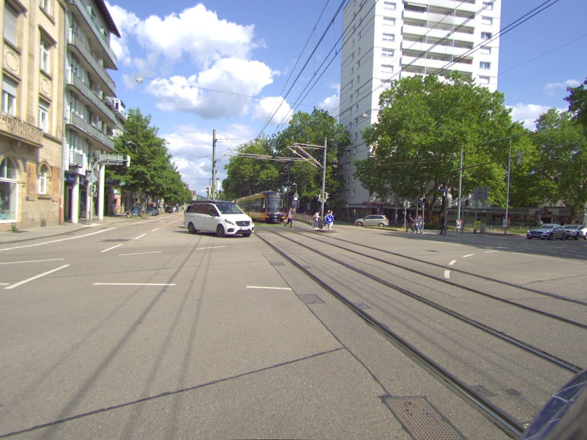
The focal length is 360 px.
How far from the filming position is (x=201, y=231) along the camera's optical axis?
23464 mm

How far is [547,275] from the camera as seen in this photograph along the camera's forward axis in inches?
405

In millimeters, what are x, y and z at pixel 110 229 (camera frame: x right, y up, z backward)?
(-12894, -626, -24877)

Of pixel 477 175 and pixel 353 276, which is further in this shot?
pixel 477 175

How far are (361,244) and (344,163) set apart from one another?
63.8m

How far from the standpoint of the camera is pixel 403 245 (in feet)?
57.2

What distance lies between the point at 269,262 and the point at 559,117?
67.1 metres

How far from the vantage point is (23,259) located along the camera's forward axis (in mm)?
9843

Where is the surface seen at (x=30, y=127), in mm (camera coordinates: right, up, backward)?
(-14315, 4865, -18948)

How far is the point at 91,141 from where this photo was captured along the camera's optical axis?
31.1 m

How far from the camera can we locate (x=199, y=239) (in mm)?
17729

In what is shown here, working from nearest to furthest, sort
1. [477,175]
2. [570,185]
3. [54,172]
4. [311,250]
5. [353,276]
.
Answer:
[353,276] < [311,250] < [54,172] < [477,175] < [570,185]

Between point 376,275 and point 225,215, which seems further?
point 225,215

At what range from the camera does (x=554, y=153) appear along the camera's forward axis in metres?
63.0

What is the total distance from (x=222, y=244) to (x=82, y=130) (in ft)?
62.8

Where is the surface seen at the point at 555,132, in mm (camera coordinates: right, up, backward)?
(39368, 12685, -57331)

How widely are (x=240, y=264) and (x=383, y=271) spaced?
145 inches

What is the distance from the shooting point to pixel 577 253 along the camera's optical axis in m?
18.2

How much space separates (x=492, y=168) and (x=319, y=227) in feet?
80.2

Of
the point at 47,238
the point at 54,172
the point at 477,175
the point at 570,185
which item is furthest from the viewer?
the point at 570,185

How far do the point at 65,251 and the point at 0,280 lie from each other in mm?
5377

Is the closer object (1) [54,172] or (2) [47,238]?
(2) [47,238]

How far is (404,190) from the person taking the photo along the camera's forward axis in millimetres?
54906
